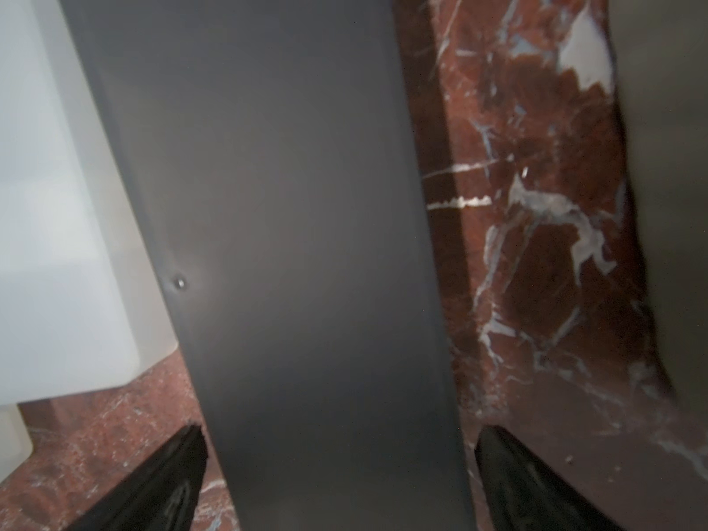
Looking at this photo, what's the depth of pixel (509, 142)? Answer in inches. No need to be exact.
4 in
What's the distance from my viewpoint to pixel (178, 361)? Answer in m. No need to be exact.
0.10 m
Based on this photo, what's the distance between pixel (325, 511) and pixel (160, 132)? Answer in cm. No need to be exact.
10 cm
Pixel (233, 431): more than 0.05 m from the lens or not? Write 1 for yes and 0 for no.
1
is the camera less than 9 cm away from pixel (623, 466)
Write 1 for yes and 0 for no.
0
